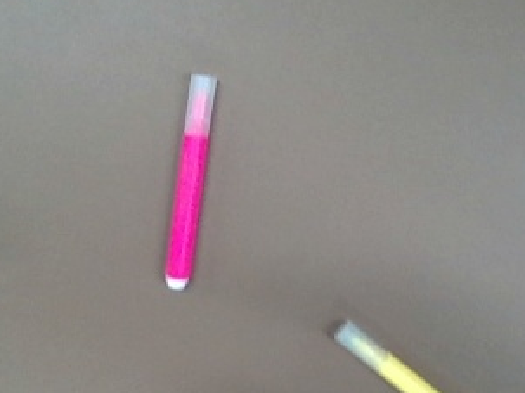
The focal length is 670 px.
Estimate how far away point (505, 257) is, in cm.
43.5
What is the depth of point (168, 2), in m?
0.398
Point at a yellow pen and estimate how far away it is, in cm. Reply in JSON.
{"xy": [350, 338], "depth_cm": 44.6}
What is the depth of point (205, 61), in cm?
40.6
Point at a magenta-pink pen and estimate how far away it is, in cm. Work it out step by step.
Pixel: (200, 92)
Edge pixels: (176, 290), (204, 75)
Size in the image = √((204 − 176)² + (290 − 75)²) = 217 px
Actual size ≈ 13.5 cm
Depth = focal length × actual size ÷ size in the image = 670 × 13.5 ÷ 217 = 41.7 cm
